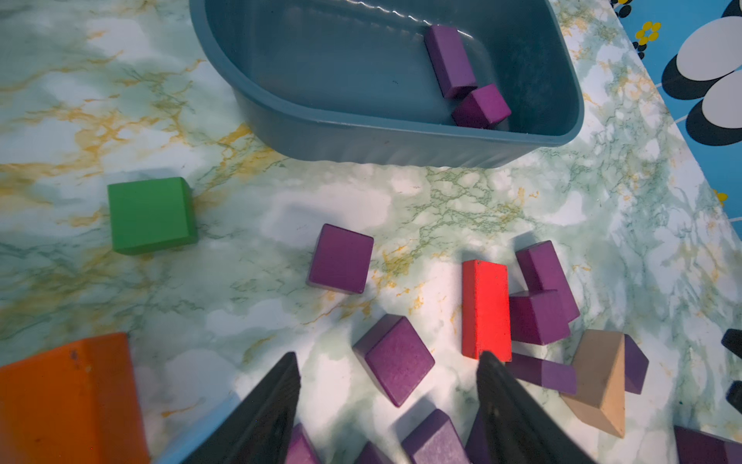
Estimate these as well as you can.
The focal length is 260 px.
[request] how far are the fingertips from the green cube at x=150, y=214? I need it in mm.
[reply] 127
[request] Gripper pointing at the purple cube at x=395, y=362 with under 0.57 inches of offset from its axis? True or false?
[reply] False.
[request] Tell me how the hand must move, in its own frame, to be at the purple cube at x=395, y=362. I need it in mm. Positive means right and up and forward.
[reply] (6, -35, 26)
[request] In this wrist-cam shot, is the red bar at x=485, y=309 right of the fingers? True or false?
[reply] True.
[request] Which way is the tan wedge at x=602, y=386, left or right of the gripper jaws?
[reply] right
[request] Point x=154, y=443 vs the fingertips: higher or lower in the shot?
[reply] Lower.
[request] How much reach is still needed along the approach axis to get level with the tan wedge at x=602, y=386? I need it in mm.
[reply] 49
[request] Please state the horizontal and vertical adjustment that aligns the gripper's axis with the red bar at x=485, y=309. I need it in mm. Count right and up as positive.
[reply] (70, -45)
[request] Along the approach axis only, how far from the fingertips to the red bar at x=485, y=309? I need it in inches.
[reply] 2.7
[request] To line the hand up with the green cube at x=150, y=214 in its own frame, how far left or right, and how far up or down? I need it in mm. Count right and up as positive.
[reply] (-112, 33)
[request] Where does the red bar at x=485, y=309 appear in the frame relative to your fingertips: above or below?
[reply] Above.
